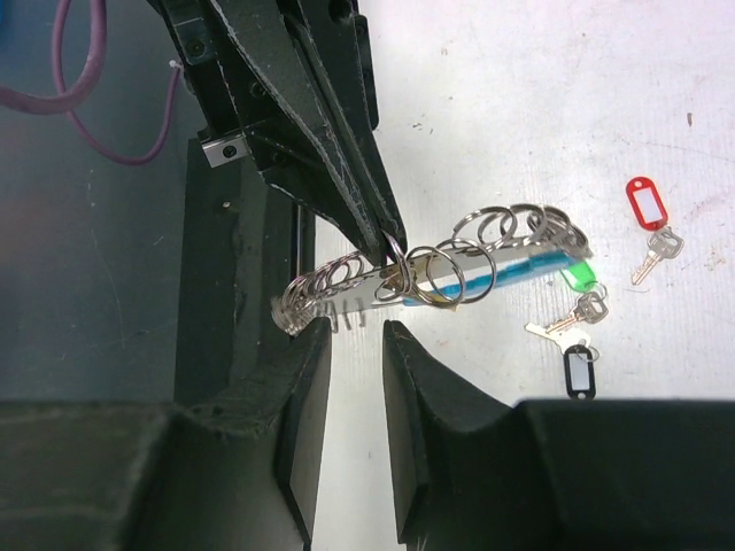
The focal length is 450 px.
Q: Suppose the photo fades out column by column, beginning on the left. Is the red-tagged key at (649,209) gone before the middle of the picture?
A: no
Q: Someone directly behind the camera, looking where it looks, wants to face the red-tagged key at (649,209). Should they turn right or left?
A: right
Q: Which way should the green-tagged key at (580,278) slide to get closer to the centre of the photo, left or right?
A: left
